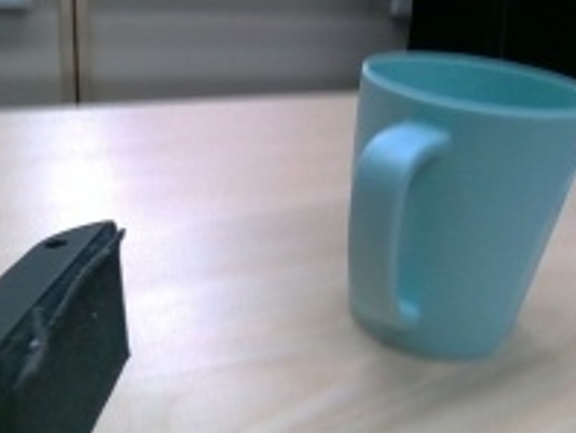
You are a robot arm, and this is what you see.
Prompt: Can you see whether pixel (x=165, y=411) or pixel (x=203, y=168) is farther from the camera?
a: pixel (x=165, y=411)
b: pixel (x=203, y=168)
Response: b

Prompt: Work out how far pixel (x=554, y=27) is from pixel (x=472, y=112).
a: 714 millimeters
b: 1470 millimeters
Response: b

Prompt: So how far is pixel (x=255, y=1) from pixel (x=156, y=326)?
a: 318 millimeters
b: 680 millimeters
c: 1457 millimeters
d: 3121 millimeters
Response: c

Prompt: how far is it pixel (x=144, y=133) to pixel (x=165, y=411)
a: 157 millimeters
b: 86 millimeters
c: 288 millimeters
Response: c

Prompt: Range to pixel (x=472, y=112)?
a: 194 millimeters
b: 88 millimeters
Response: a

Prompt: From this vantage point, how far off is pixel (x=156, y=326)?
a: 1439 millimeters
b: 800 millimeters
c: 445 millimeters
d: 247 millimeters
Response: d

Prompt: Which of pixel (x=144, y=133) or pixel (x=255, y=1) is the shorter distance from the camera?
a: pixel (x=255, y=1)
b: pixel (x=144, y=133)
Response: b

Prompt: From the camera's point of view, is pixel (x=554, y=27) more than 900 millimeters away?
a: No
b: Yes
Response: b

